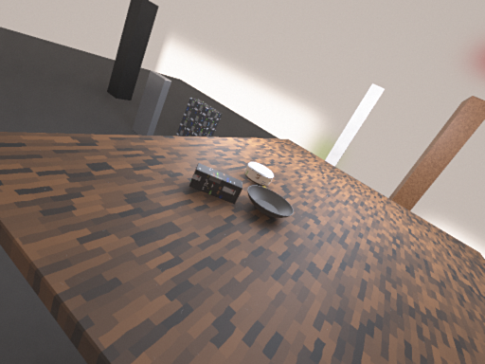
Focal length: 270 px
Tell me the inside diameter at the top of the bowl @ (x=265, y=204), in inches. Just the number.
4.7

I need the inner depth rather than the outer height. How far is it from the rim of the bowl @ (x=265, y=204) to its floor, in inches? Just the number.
1.0

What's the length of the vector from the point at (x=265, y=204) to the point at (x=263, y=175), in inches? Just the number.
4.9

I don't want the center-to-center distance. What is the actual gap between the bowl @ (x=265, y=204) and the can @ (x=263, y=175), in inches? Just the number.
3.1

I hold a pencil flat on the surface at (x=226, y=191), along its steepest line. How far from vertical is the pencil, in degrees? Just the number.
0

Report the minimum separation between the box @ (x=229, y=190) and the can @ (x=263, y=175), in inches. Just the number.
5.7

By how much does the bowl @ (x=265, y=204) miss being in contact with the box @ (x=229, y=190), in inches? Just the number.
0.8

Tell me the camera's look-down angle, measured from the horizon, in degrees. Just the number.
21

